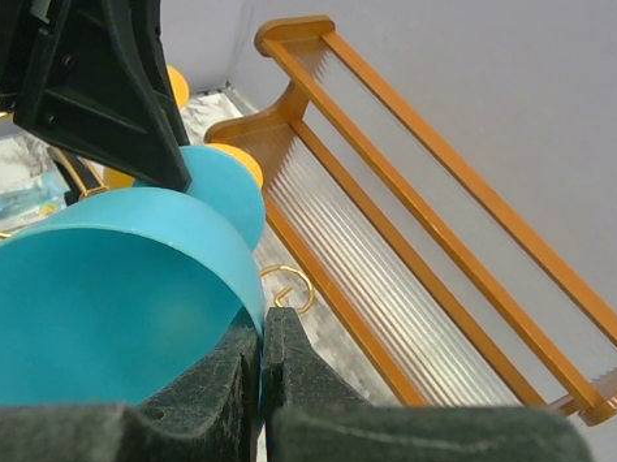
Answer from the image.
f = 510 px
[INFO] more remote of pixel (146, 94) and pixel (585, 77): pixel (585, 77)
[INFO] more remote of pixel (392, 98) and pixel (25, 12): pixel (392, 98)
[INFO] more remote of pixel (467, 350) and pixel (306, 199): pixel (306, 199)
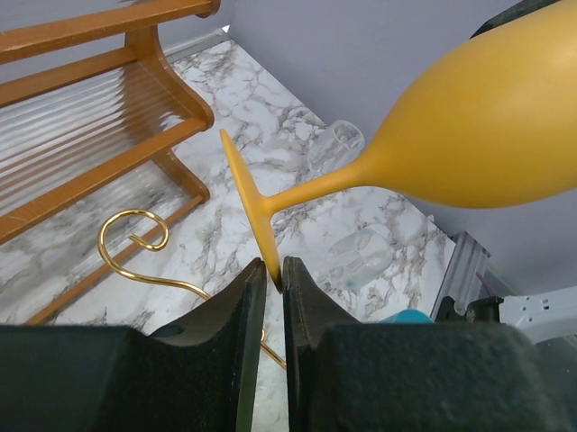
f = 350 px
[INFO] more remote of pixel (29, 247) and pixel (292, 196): pixel (29, 247)
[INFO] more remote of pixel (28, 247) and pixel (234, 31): pixel (234, 31)
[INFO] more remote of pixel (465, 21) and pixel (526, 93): pixel (465, 21)
